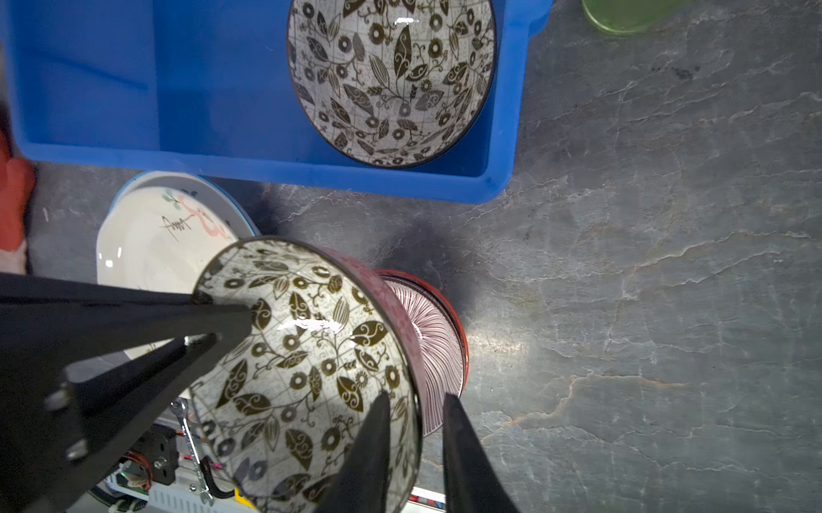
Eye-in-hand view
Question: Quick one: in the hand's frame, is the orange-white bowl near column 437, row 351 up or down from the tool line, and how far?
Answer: Shift 5.8 cm down.

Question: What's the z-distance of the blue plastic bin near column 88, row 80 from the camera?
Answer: I'd say 24.8 cm.

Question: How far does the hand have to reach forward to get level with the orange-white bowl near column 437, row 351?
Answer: Close to 8.2 cm.

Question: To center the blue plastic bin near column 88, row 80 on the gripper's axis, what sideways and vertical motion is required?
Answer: Move 27.7 cm left and 9.6 cm up.

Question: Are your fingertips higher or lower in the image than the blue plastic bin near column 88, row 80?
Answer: In the image, the fingertips appear lower than the blue plastic bin near column 88, row 80.

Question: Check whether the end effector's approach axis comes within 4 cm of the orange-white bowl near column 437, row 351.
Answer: no

